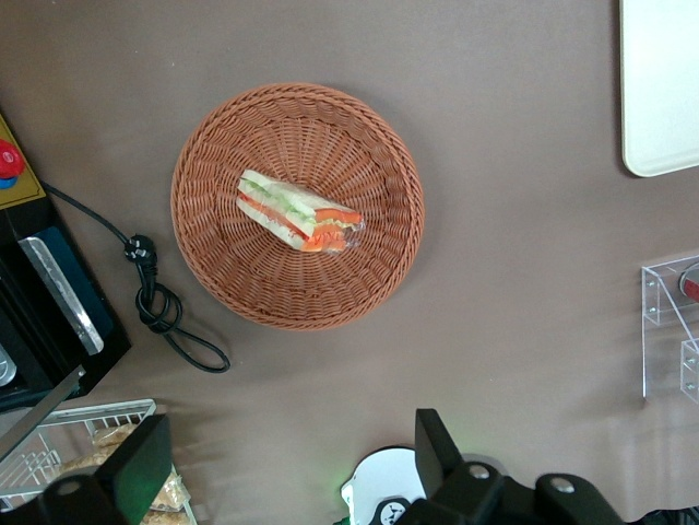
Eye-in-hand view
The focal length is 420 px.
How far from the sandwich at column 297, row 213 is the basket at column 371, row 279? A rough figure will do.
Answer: about 15 cm
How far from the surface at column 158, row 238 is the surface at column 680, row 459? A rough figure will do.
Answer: about 87 cm
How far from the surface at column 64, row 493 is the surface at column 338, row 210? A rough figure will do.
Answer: about 38 cm
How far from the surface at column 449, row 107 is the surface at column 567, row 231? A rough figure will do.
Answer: about 22 cm
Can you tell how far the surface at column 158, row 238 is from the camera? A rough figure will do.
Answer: about 56 cm
